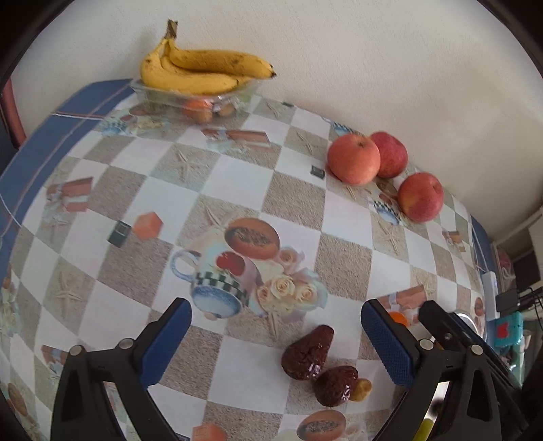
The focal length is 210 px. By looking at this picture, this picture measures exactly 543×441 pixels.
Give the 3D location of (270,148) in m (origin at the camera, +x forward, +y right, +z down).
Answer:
(0.254, -0.005, -0.117)

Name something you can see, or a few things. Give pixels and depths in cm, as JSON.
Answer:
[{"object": "small yellow-brown fruit", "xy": [361, 390], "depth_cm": 13.8}]

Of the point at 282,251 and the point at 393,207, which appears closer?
the point at 282,251

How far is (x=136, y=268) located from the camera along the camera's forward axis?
0.153 meters

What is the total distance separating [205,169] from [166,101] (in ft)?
0.429

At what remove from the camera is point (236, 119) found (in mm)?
270

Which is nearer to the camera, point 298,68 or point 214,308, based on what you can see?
point 214,308

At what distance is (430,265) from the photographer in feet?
0.779

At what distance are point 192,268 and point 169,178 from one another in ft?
0.338

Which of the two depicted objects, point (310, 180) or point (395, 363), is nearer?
point (395, 363)

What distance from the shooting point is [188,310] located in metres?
0.102

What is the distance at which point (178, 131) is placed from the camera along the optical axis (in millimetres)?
230

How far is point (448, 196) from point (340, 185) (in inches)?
12.46

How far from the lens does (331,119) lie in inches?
13.04

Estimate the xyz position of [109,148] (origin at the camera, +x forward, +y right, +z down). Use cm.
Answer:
(19.2, -22.0, -12.0)

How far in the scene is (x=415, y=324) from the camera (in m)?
0.199

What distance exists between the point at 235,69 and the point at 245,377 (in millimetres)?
340

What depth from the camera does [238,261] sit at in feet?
0.598
